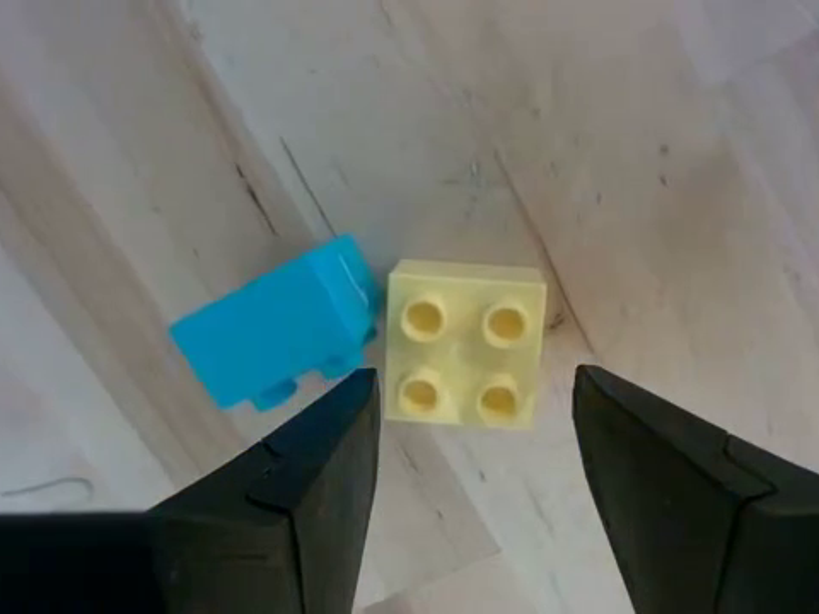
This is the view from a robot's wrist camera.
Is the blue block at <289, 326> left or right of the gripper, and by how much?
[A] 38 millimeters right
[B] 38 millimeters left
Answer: [B]
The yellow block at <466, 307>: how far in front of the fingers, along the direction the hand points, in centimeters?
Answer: 0.8 centimeters
